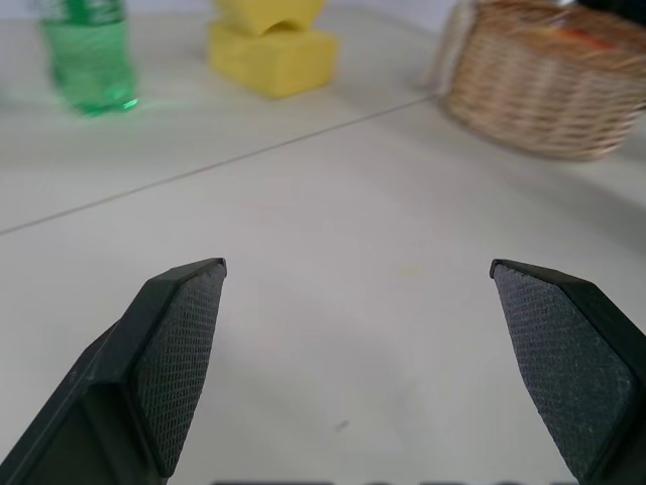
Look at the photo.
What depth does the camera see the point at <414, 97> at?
18.9in.
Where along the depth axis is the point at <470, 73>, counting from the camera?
15.7in.
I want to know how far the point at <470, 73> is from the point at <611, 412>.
16.0in.
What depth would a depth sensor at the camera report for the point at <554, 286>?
2.9in.
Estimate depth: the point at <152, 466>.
2.6in.
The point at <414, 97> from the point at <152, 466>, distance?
19.2in.
